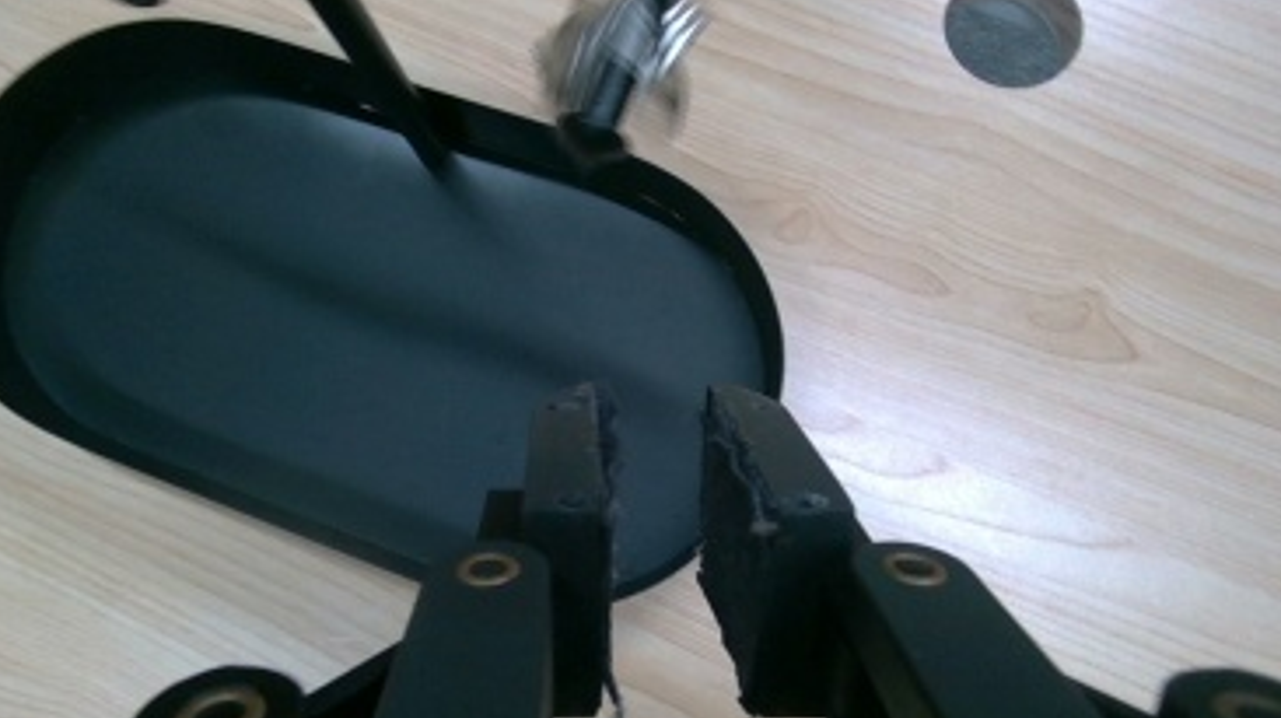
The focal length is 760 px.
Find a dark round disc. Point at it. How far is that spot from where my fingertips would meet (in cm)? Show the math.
Where the fingertips would meet: at (653, 468), depth ~ 11.2 cm
Dark round disc: at (1013, 29), depth ~ 27.2 cm
Ahead = object depth - fingertip depth = 27.2 - 11.2 = 16.0 cm
Right of the fingertips ~ 14.3 cm
Down from the fingertips ~ -14.6 cm
Straight-line distance = sqrt(ahead**2 + right**2 + down**2) = sqrt(16.0**2 + 14.3**2 + (-14.6)**2) = 26.0 cm
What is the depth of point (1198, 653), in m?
0.24
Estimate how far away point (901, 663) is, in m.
0.06
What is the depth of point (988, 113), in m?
0.27
